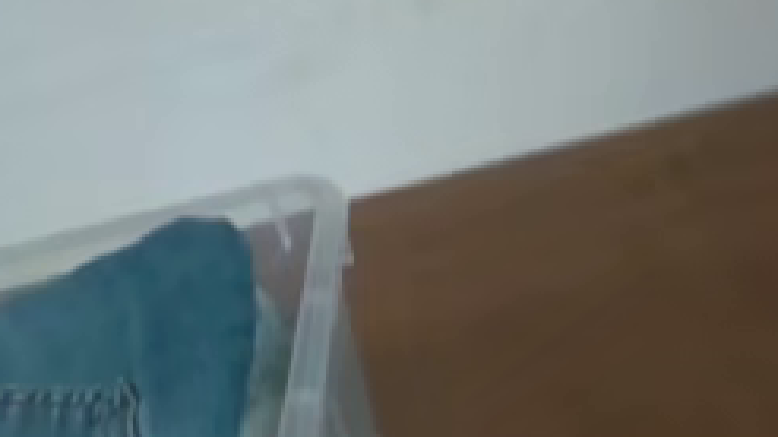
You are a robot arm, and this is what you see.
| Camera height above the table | 32 cm |
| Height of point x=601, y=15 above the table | 8 cm |
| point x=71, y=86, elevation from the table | 13 cm |
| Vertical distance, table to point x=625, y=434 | 0 cm |
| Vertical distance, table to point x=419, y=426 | 0 cm |
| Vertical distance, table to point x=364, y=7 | 12 cm |
